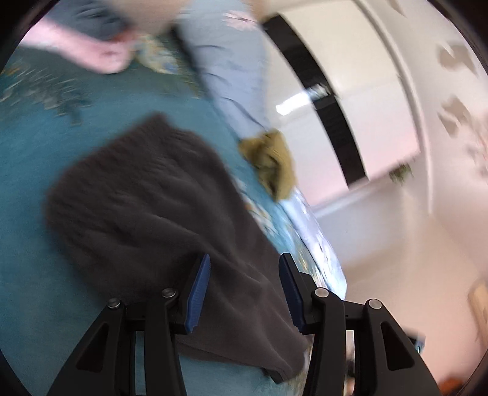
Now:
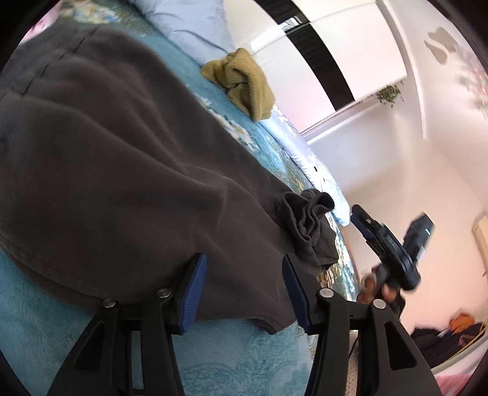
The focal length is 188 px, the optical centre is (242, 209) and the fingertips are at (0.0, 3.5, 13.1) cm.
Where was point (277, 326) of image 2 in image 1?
[283, 374]
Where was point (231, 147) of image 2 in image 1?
[263, 245]
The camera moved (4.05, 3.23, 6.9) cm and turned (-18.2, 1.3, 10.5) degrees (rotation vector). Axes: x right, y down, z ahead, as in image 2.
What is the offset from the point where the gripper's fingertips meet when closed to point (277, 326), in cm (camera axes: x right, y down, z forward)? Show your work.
In image 1: (283, 374)
Lens distortion: too large to triangulate
Depth ≈ 15.4 cm
Right of the camera ≈ 3.4 cm
Down from the camera ≈ 11.4 cm
Offset = (right, down, depth) - fingertips = (3.4, 11.4, 15.4) - (0.0, 3.5, 13.1) = (3.4, 7.9, 2.3) cm
Would the fingertips close on that exact spot? no
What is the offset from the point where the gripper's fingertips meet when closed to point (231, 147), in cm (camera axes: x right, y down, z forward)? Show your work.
In image 1: (263, 245)
Lens distortion: too large to triangulate
Depth ≈ 22.5 cm
Right of the camera ≈ -1.4 cm
Down from the camera ≈ -7.6 cm
Offset = (right, down, depth) - fingertips = (-1.4, -7.6, 22.5) - (0.0, 3.5, 13.1) = (-1.4, -11.1, 9.4) cm
Would the fingertips close on that exact spot? no
